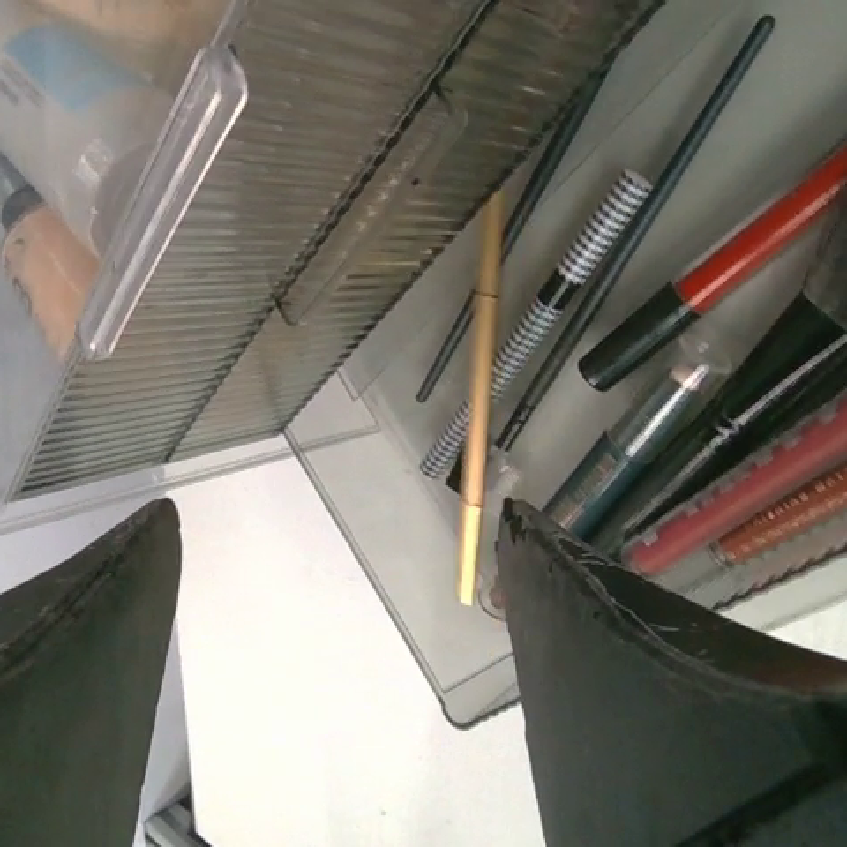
From the viewpoint of someone looking back toward the camera, is the beige bottle near x=36, y=256 left of the red lip tube near x=773, y=226?
no

If a wiper moved leftward across the whole photo, which would it pass later, the thin gold pencil near x=482, y=390 or the red lip tube near x=773, y=226?
the thin gold pencil

Suppose the beige bottle near x=36, y=256 gets packed so it sits right over the striped tube near x=556, y=300. In the photo, does the beige bottle near x=36, y=256 move right or left?
right

If this picture were projected onto a translucent screen, which side would the striped tube near x=556, y=300 be on for someone watching from behind it: right or left?
left

